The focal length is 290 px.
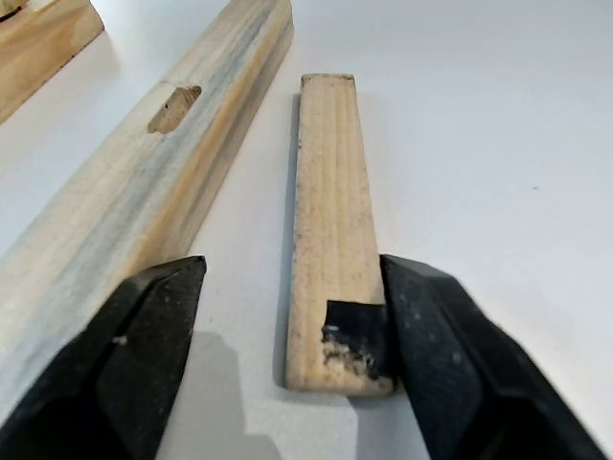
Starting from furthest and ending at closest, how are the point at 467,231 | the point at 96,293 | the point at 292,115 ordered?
the point at 292,115, the point at 467,231, the point at 96,293

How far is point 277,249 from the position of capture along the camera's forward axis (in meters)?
0.112

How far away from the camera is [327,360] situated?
7.7 centimetres

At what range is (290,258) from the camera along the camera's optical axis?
4.33 inches

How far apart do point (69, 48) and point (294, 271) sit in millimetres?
245

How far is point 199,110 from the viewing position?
11.8 centimetres

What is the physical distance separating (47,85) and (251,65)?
0.154 metres

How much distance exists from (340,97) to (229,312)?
111 millimetres

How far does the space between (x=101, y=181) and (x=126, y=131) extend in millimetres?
28

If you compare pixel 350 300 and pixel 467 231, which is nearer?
pixel 350 300

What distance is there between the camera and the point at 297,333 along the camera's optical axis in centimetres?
8.0

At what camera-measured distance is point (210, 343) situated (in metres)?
0.094

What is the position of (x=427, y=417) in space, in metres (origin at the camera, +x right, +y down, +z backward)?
(0.029, 0.039, -0.066)

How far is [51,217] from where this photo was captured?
9.4 centimetres

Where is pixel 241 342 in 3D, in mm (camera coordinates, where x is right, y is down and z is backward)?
(-19, 31, -94)

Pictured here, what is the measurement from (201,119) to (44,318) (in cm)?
8.4

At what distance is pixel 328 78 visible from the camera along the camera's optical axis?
14.8 cm

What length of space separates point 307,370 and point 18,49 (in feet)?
0.829

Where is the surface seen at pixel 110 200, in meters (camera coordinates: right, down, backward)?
(-0.062, -0.015, -0.096)

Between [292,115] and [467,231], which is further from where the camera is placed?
[292,115]

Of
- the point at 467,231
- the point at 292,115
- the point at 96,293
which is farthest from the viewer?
the point at 292,115

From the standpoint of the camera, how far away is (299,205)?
0.106m
